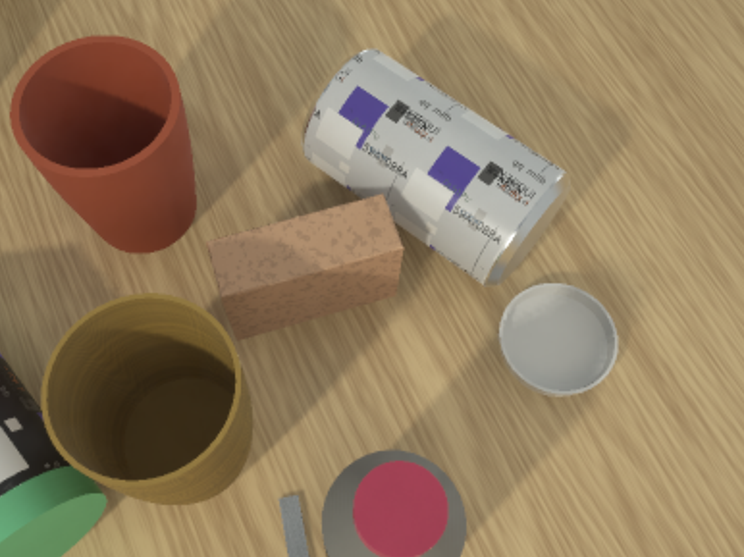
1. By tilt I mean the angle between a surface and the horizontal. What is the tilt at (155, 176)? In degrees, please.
87°
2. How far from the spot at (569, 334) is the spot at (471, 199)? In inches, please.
4 inches
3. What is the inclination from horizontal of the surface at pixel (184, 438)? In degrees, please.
0°
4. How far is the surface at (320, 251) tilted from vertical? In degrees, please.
90°
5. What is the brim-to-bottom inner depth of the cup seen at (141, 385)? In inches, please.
4 inches
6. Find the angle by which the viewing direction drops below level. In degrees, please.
66°
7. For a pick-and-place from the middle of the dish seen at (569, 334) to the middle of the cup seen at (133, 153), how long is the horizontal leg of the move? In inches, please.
9 inches
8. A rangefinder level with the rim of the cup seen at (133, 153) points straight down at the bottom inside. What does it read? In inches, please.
3 inches
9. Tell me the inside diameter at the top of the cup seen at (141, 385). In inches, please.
3 inches
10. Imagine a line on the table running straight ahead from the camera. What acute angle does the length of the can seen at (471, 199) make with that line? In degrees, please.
56°
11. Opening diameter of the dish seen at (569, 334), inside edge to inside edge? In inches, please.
2 inches
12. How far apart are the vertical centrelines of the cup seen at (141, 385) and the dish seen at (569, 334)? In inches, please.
7 inches
